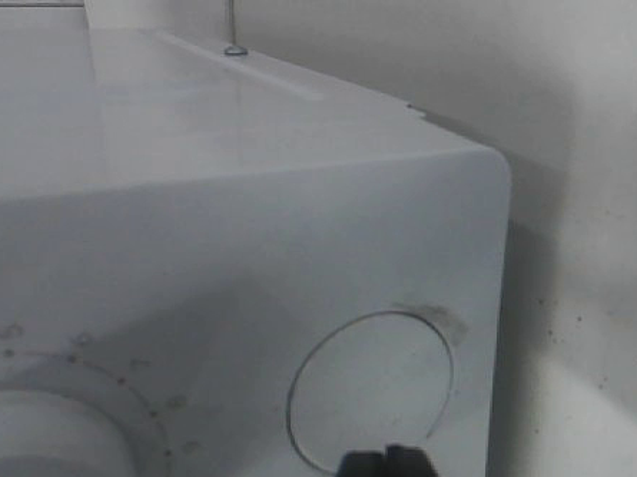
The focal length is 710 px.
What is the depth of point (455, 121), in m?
0.177
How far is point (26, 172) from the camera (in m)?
0.111
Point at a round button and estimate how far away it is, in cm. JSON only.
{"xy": [370, 387], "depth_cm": 13.8}
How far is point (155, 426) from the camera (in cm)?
12.0
